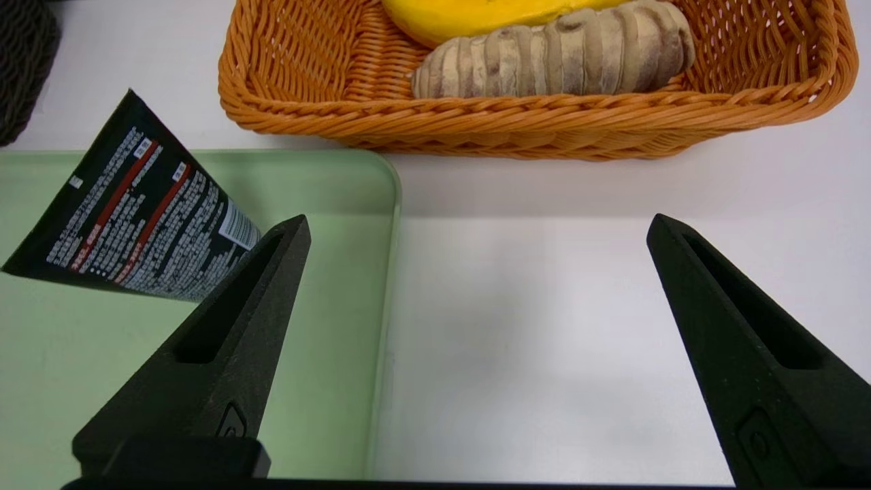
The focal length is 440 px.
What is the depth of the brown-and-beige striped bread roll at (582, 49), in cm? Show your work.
Real span ≈ 13.8 cm
Endpoints: (423, 61), (692, 42)
Span in pixels = √((692 − 423)² + (61 − 42)²) = 270 px
Distance from the camera = focal length × real span ÷ span in pixels = 440 × 13.8 ÷ 270 = 22.5 cm
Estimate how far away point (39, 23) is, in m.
0.36
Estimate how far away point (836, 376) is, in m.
0.07
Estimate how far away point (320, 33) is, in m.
0.29
